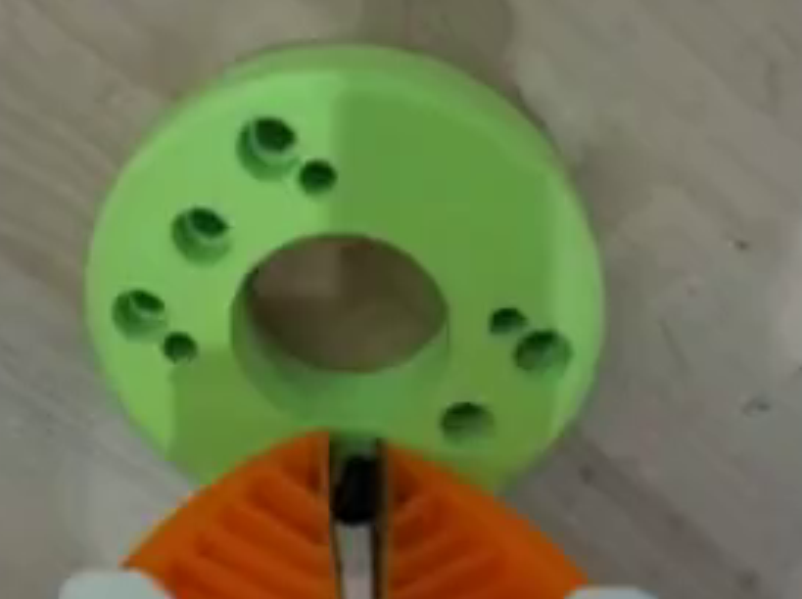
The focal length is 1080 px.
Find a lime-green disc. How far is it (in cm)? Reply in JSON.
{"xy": [345, 142], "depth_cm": 16.4}
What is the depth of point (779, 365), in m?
0.201
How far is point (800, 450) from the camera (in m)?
0.211
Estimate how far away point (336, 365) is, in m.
0.205
